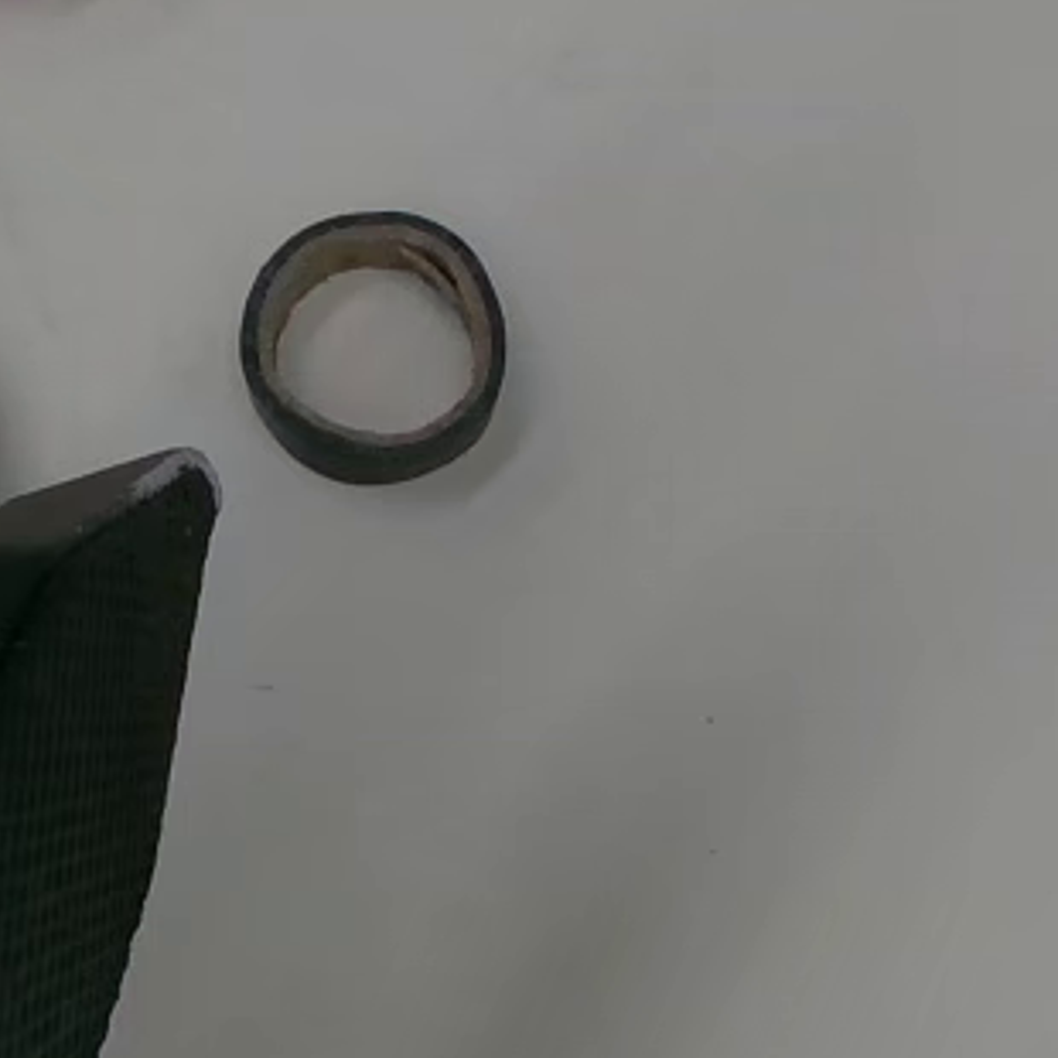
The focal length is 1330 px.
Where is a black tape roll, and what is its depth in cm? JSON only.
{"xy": [349, 244], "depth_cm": 21.3}
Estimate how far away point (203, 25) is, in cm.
22.9
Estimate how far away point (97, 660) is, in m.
0.076
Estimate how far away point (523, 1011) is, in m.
0.172
